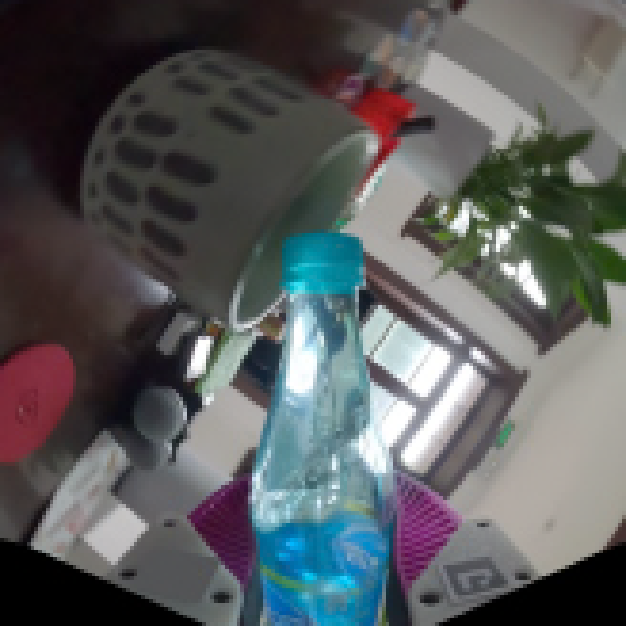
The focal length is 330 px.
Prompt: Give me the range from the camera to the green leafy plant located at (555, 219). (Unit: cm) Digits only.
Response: 35

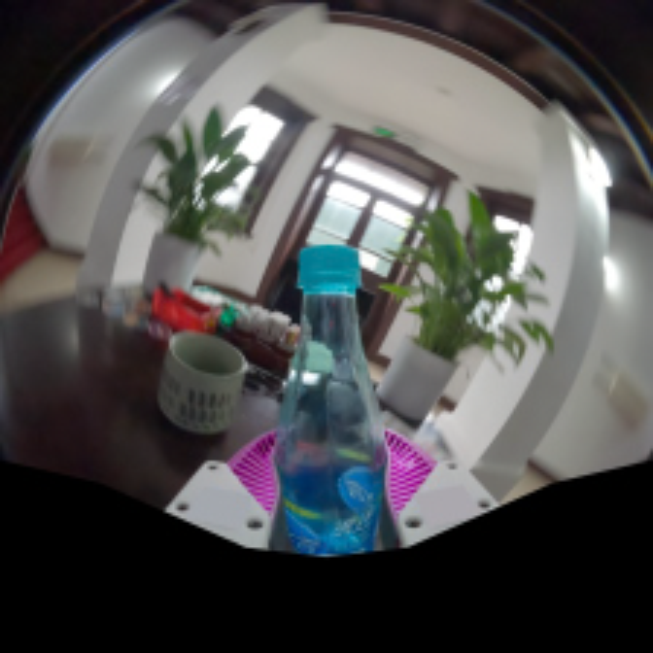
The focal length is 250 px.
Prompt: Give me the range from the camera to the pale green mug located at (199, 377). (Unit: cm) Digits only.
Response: 22

